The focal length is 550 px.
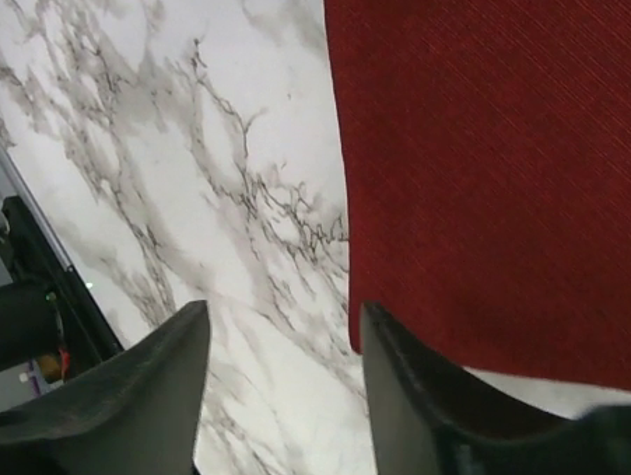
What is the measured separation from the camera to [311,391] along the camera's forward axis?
27.8cm

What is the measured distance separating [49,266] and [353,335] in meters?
0.30

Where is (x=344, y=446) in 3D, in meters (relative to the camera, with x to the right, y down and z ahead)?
(0.015, 0.104, 0.272)

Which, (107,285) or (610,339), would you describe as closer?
(610,339)

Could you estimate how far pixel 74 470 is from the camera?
62 mm

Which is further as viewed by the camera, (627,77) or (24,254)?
(24,254)

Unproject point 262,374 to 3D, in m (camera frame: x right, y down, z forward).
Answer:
(-0.029, 0.075, 0.300)

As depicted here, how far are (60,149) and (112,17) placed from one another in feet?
0.38

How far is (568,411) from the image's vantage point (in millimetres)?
195

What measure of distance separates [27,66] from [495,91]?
0.35m

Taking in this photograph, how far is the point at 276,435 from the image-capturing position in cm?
30.4

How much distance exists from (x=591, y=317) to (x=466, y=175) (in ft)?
0.20

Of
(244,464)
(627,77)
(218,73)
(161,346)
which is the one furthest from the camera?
(244,464)

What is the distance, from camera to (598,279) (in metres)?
0.17

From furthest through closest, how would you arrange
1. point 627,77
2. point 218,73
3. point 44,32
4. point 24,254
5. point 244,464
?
point 24,254, point 44,32, point 244,464, point 218,73, point 627,77

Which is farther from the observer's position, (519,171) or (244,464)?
(244,464)

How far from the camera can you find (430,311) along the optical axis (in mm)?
204

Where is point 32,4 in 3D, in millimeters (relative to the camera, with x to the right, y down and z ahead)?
(-192, -158, 368)

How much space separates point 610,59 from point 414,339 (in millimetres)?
109

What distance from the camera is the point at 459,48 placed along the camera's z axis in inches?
7.19

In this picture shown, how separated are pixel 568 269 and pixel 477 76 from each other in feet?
0.23

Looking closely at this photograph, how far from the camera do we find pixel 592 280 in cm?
17.5

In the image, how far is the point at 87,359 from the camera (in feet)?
1.37
